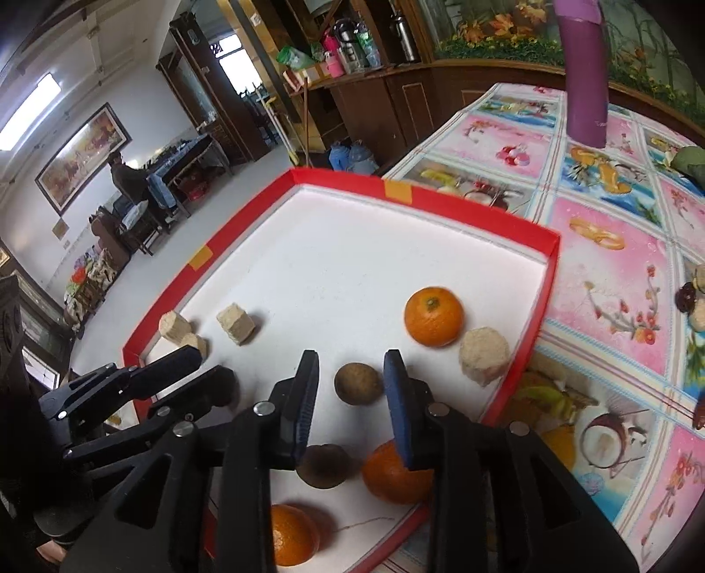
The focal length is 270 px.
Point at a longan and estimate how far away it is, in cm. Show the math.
Location: (358, 382)
Edge pixels: (358, 362), (358, 406)
Apparent size = 406 − 362 = 44 px
Actual size ≈ 2.2 cm
Depth = focal length × actual size / apparent size = 270 × 2.2 / 44 = 13.5 cm
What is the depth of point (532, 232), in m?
0.137
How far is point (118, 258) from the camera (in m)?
2.891
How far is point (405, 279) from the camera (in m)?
0.173
